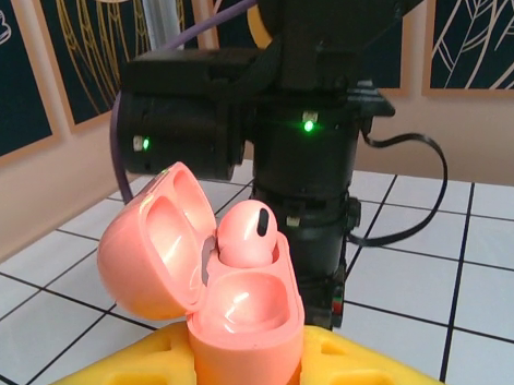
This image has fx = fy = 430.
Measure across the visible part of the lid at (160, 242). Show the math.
Real size ≈ 2.1 cm
Edges: (125, 207), (204, 286)
Size in the image = √((204 − 125)² + (286 − 207)²) = 112 px
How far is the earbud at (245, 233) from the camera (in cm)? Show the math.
Real size ≈ 1.5 cm
Edges: (216, 233), (276, 233)
Size in the image = 276 − 216 = 60 px
Distance = focal length × real size ÷ size in the image = 430 × 1.5 ÷ 60 = 10.8 cm
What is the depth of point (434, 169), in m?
0.662
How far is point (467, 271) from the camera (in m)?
0.421
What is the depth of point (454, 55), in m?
0.589
